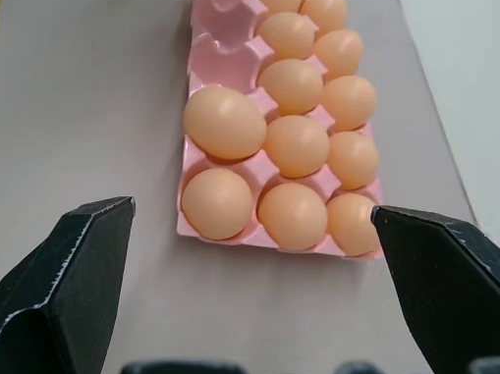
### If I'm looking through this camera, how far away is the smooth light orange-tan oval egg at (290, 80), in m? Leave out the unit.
0.249

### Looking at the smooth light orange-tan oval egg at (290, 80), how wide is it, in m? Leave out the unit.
0.036

